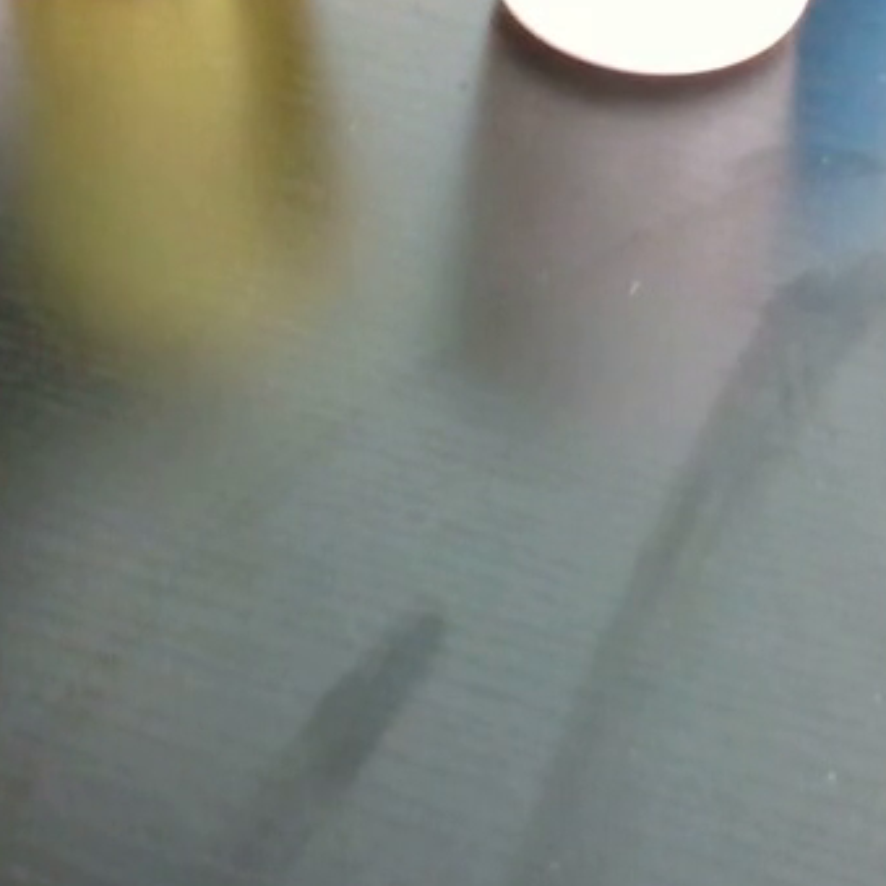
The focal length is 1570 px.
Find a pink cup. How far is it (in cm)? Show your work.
Pixel: (657, 14)
Edges: (517, 23), (796, 23)
Size in pixels = 796 − 517 = 279 px
True size ≈ 5.1 cm
Depth = focal length × true size ÷ size in pixels = 1570 × 5.1 ÷ 279 = 28.7 cm
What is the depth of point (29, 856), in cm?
18.8
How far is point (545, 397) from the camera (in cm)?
23.8
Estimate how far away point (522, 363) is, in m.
0.242
